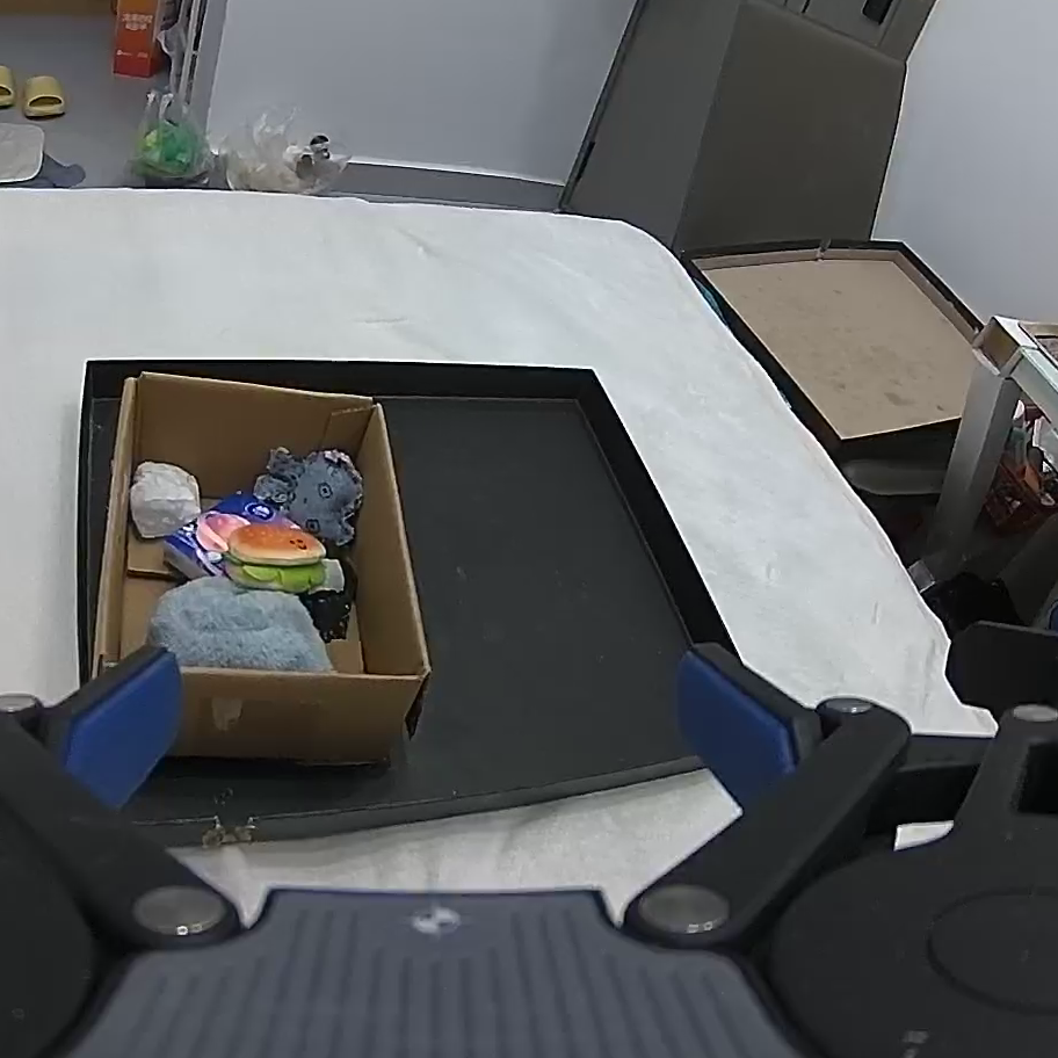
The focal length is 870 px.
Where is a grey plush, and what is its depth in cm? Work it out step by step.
Position in the image: (317, 485)
Endpoints: (269, 455), (357, 515)
Size in pixels = sqrt((357 - 269)^2 + (515 - 455)^2) = 107 px
Physical size: about 6.8 cm
Distance from the camera = focal length * physical size / size in pixels = 870 * 6.8 / 107 = 55.3 cm
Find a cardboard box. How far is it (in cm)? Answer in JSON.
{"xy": [375, 572], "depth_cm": 48.7}
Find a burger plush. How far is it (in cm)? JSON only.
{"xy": [276, 557], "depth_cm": 44.4}
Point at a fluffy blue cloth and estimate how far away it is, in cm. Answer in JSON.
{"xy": [236, 630], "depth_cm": 38.9}
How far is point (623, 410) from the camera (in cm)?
75.5
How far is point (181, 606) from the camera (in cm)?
40.6
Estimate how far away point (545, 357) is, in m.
0.786
